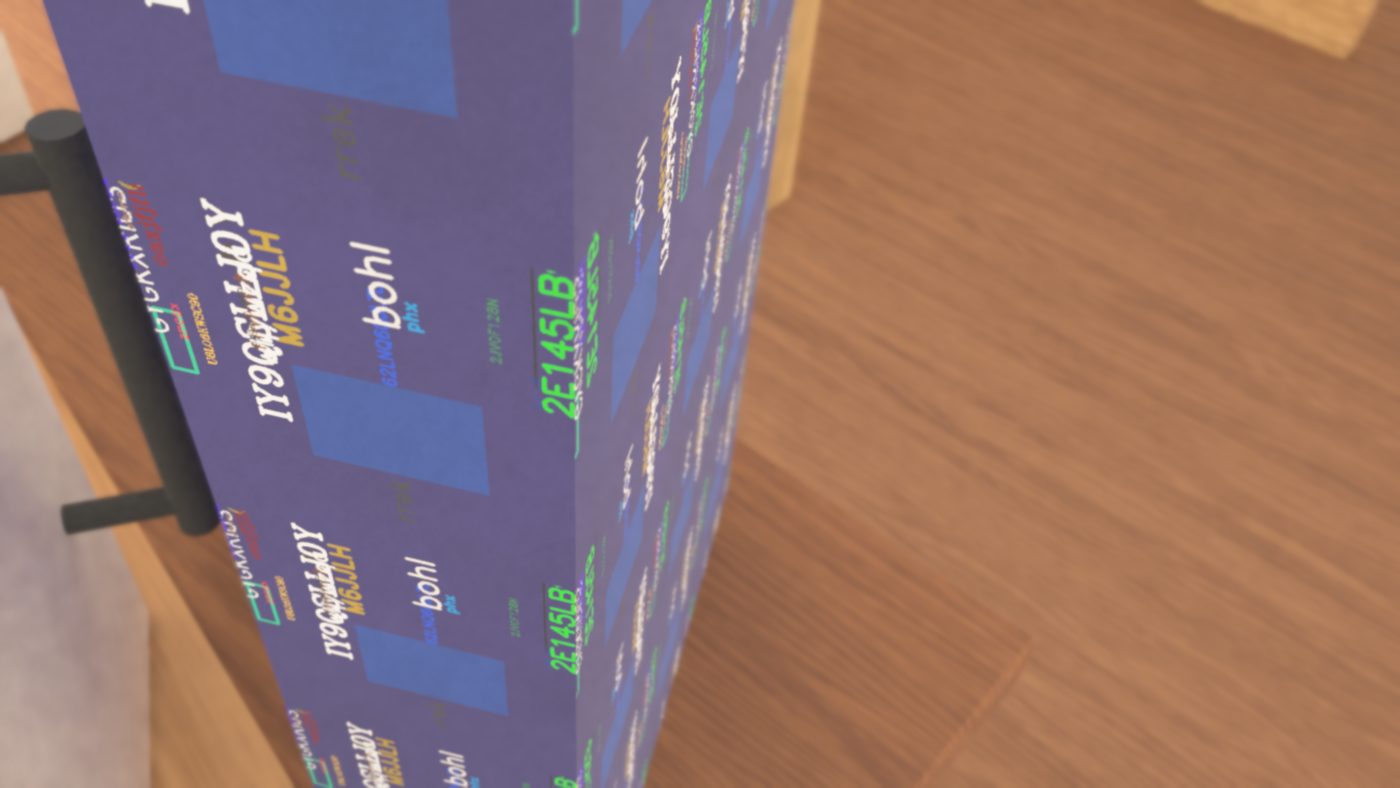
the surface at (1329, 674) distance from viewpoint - 55.0 inches
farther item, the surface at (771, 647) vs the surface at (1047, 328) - The surface at (1047, 328)
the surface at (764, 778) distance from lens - 14.1 inches
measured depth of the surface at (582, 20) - 4.4 inches
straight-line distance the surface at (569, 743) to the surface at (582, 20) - 5.3 inches
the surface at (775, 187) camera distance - 75.4 inches
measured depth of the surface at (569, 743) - 8.1 inches
